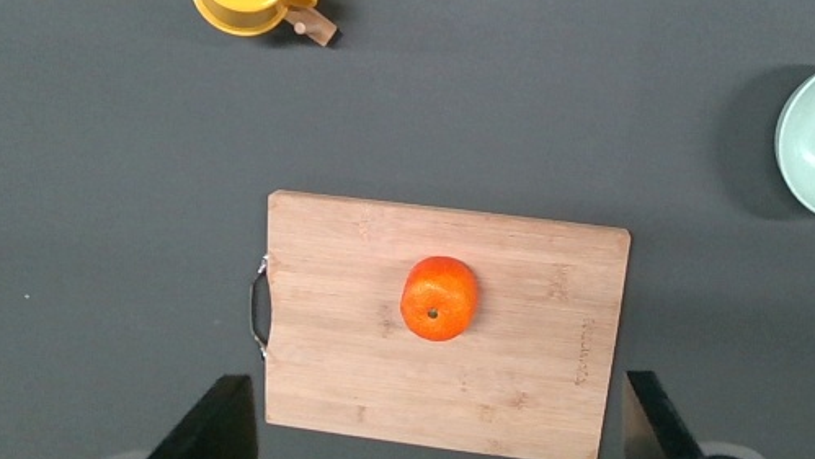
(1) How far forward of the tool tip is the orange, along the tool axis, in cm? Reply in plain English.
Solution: Looks like 36.0 centimetres.
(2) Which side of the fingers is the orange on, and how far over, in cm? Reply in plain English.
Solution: It comes to 2.5 centimetres left.
